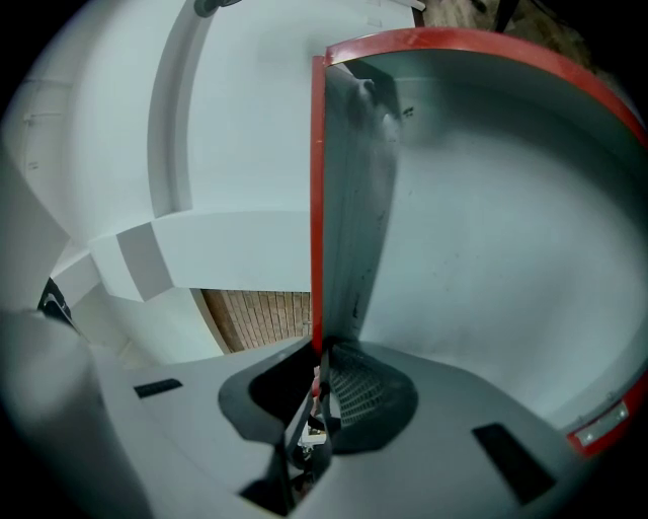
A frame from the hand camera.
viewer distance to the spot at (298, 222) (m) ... 0.63
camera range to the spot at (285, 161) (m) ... 0.64
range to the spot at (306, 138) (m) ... 0.60
